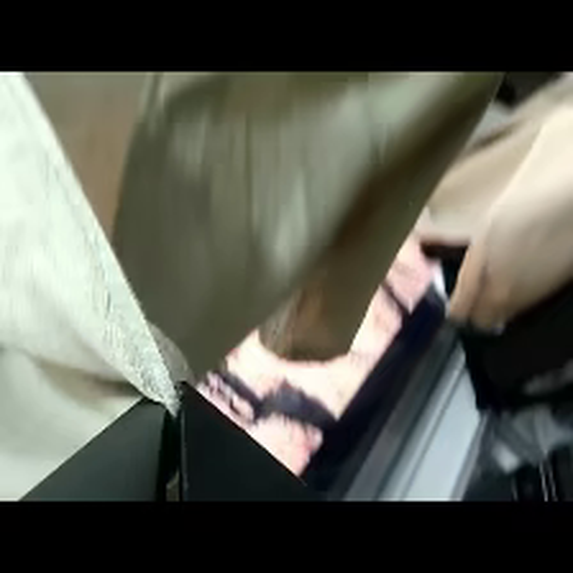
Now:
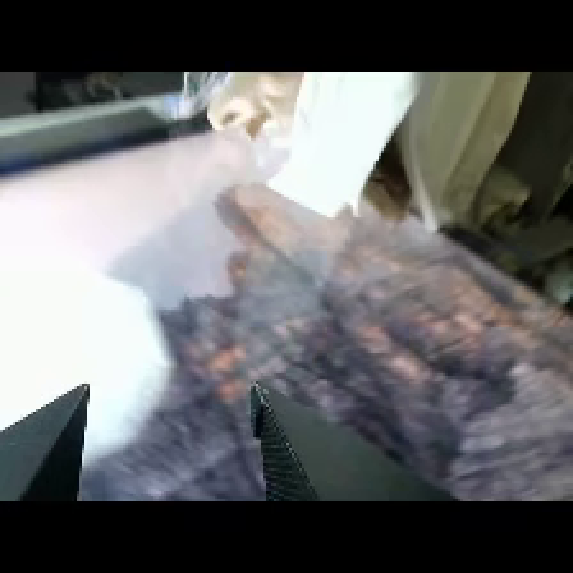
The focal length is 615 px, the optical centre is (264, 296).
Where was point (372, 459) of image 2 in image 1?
on the gripper
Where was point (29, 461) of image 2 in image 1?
on the gripper
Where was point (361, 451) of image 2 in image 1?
on the gripper
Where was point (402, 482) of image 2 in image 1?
on the gripper
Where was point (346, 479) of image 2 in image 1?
on the gripper
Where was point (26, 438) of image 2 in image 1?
on the gripper
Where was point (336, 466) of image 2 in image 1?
on the gripper
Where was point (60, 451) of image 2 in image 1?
on the gripper
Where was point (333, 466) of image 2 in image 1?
on the gripper
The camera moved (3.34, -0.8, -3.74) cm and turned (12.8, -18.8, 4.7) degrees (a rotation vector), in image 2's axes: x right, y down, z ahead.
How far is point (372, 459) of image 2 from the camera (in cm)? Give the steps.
Same point in image 1: it moves with the camera, so can't triangulate
Depth by eye ≈ 11.6 cm
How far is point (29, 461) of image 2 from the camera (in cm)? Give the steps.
Same point in image 1: it moves with the camera, so can't triangulate
Depth by eye ≈ 11.2 cm
